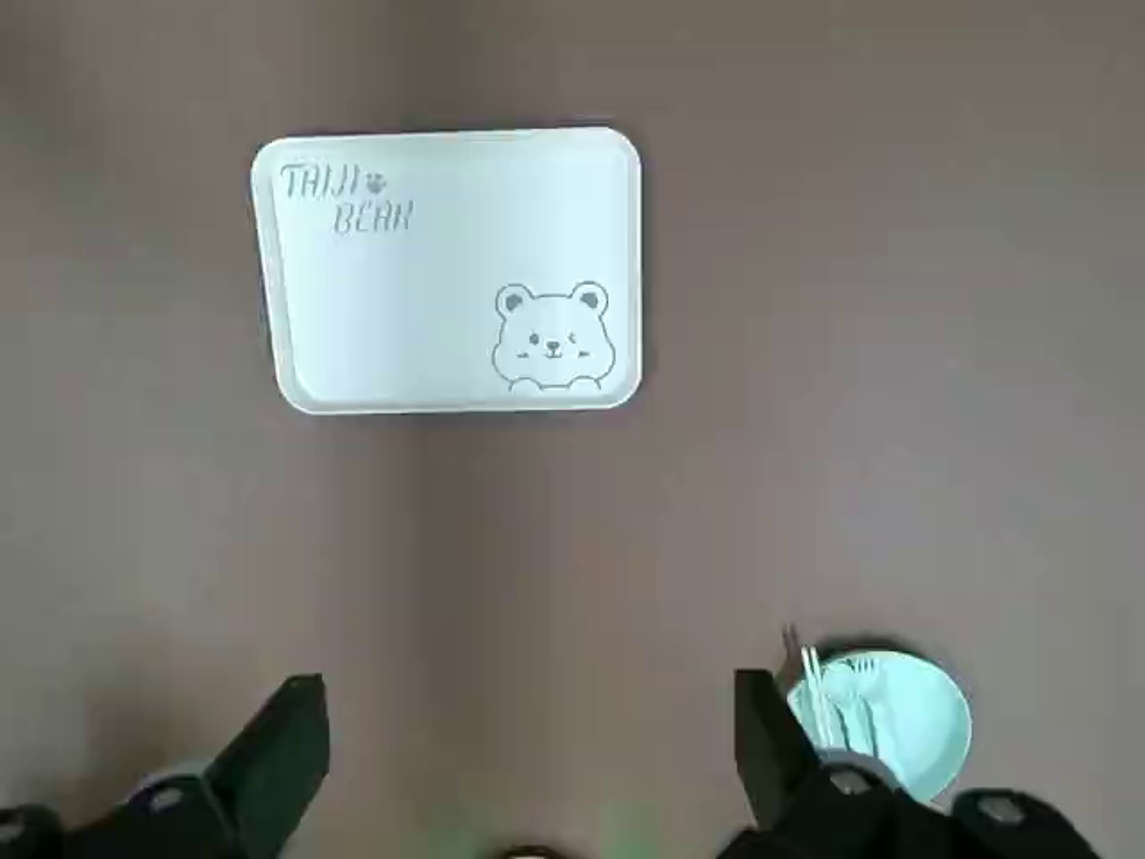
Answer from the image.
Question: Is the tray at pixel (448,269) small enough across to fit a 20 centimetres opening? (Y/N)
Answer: N

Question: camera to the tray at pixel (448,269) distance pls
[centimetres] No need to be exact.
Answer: ~56 centimetres

